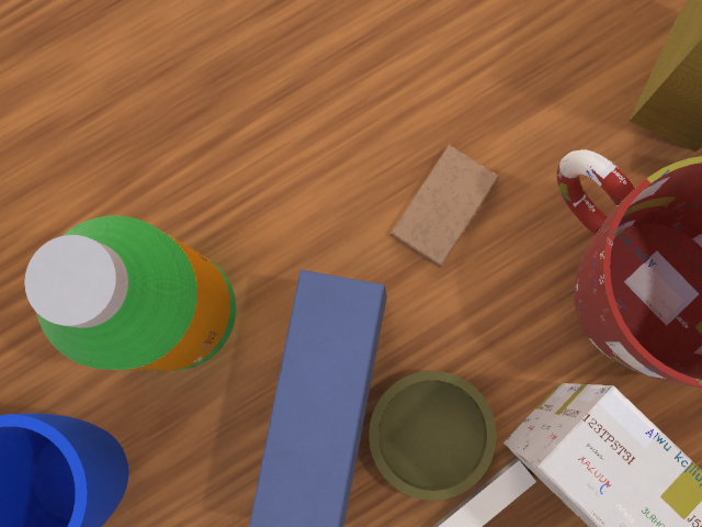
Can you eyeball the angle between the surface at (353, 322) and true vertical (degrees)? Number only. 90
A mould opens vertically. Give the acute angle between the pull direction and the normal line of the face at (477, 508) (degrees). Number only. 0
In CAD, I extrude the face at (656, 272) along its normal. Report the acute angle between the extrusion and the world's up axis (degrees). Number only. 0
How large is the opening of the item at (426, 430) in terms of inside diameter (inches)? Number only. 1.9
